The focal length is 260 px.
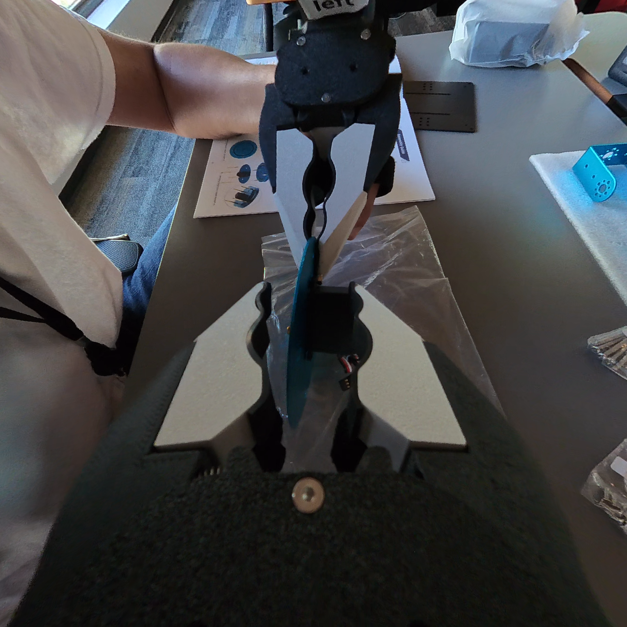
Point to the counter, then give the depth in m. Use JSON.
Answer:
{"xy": [492, 237], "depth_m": 0.274}

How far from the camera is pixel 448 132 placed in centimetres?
36.1

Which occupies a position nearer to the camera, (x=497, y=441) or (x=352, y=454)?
(x=497, y=441)

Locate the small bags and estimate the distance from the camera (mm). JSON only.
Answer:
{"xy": [610, 356], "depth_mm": 208}

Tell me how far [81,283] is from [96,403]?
4.69 inches

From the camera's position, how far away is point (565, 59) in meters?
0.424

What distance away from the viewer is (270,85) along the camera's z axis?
0.574 feet

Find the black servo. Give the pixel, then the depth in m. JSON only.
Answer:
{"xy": [330, 317], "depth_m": 0.162}

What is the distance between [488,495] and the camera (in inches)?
2.08

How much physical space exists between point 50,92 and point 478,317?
1.420 ft

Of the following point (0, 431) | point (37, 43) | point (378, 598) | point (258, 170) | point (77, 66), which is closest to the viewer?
point (378, 598)

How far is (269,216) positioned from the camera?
1.027ft

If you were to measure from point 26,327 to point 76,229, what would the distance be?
0.373 feet

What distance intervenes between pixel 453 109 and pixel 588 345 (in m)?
0.365

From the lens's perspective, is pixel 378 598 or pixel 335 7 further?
pixel 335 7

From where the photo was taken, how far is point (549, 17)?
1.228ft

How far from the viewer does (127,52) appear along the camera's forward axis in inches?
11.85

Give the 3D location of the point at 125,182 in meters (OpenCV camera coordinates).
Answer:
(-1.132, -0.787, 1.582)

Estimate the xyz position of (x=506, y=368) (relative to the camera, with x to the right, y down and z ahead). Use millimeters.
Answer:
(156, 44, 213)

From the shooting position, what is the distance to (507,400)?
201mm
